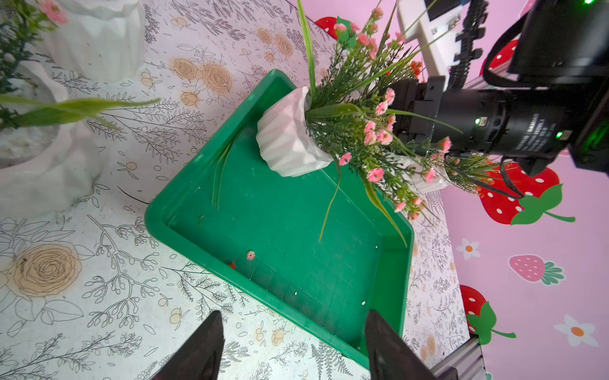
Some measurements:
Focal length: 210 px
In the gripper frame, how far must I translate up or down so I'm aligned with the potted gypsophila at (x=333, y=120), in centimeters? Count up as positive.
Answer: 5.8
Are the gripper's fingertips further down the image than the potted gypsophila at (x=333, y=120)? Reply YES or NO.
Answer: YES
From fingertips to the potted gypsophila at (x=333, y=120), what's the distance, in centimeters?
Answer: 15.9
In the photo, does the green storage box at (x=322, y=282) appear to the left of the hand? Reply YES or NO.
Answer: NO
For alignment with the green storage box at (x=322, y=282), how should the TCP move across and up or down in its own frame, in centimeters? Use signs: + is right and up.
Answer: (3.8, -16.7)
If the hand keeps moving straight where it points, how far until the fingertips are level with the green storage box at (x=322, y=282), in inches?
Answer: 6.7
